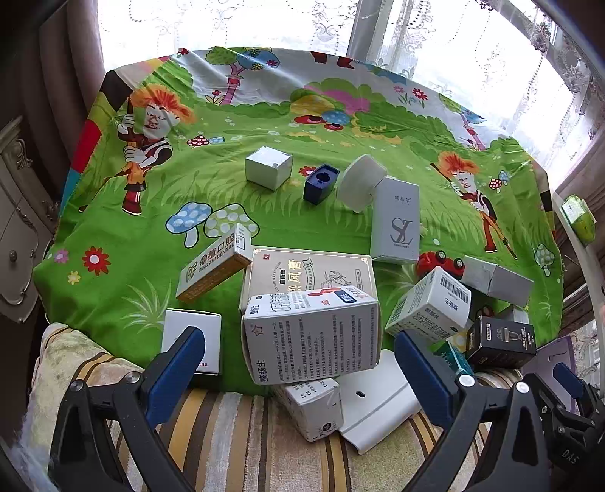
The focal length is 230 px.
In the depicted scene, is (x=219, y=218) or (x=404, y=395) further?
(x=219, y=218)

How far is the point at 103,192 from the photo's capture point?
0.202 metres

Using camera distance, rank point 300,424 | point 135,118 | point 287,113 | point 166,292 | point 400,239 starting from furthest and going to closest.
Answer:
point 287,113 > point 135,118 > point 400,239 > point 166,292 > point 300,424

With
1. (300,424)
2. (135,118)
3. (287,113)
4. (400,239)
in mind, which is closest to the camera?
(300,424)

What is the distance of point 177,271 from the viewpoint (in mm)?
199

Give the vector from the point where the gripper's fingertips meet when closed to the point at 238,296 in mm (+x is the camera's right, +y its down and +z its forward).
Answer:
(-52, -4, 68)

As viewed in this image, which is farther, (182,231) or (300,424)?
(182,231)

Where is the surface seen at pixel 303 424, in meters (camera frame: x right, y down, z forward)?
(0.003, 0.083, 0.099)

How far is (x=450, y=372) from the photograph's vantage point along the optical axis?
0.067 metres

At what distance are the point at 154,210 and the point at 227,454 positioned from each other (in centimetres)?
25.0

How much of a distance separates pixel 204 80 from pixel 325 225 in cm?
40.6

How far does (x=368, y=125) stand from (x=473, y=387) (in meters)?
0.482

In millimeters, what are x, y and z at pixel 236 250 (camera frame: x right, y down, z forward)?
(-40, -7, 147)

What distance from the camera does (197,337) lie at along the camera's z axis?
0.101 meters

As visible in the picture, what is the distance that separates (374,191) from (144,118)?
0.349 metres

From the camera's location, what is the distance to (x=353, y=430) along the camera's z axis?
10.6 cm

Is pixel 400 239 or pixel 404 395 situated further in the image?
pixel 400 239

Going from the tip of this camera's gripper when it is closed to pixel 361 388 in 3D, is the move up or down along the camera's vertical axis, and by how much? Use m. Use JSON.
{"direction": "down", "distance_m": 0.050}

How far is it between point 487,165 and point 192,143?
611 millimetres

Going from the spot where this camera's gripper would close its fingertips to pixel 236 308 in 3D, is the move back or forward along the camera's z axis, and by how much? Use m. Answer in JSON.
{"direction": "forward", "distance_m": 0.062}

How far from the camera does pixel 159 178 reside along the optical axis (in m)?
0.251

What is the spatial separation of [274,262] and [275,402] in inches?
3.92

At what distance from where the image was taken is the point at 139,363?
0.476 feet

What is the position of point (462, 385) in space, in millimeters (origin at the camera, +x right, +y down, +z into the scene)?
(57, 43, 58)

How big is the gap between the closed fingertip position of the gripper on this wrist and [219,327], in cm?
5.4

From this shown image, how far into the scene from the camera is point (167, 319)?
0.444 feet

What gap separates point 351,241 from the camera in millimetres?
250
